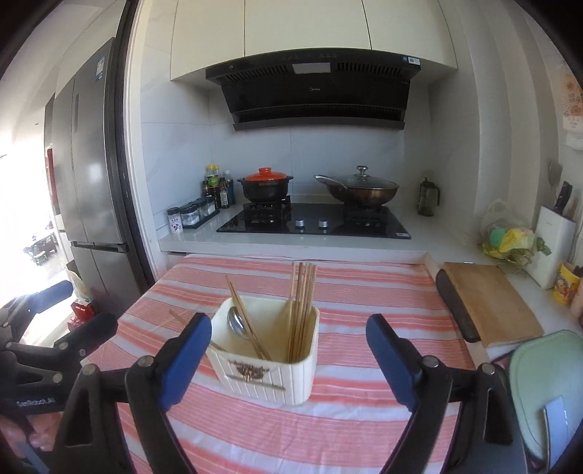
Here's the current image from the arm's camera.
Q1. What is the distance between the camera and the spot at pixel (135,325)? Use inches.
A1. 18.0

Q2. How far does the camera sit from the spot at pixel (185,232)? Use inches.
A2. 35.5

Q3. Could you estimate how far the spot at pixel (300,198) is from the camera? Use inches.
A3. 48.5

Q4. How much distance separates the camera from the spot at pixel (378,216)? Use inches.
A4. 33.6

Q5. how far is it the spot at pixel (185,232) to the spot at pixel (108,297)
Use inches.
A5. 32.3

